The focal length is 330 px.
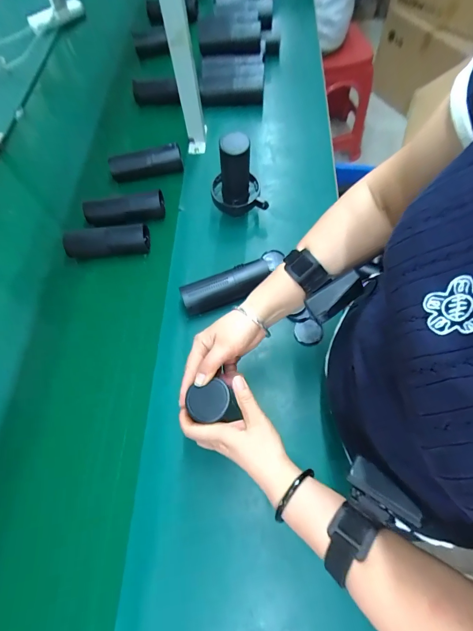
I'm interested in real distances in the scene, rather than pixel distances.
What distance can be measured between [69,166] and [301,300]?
95.3 cm

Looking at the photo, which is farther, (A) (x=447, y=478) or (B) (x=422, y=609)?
(B) (x=422, y=609)

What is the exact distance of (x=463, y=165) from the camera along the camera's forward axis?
0.209 metres

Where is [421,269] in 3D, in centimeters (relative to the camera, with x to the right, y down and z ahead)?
(11.9, -3.0, 21.1)

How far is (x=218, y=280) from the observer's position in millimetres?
578

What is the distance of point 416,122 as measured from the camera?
101.8 cm

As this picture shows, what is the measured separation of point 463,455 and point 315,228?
297 millimetres

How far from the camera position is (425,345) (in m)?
0.197

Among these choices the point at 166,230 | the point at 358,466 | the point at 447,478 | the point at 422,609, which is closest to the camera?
the point at 447,478

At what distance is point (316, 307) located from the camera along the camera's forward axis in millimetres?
374

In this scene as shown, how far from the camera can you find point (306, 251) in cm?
39.5

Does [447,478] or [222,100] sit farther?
[222,100]

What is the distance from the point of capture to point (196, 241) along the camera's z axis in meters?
0.751

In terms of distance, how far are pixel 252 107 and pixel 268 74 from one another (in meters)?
0.112

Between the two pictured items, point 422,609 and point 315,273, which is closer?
point 422,609

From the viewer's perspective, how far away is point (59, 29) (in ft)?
4.593

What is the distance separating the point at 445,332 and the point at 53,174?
3.794ft

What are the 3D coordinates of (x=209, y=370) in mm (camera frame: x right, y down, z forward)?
(-31, 64, 382)

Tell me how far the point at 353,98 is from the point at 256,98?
1120 millimetres

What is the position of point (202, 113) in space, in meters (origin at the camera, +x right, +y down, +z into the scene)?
(-0.085, -0.505, 0.821)

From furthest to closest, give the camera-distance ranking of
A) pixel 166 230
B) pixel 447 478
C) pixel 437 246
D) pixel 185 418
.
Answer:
pixel 166 230 > pixel 185 418 > pixel 437 246 > pixel 447 478

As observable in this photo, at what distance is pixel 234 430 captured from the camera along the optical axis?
36.5cm

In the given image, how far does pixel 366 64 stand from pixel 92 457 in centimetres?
194.6
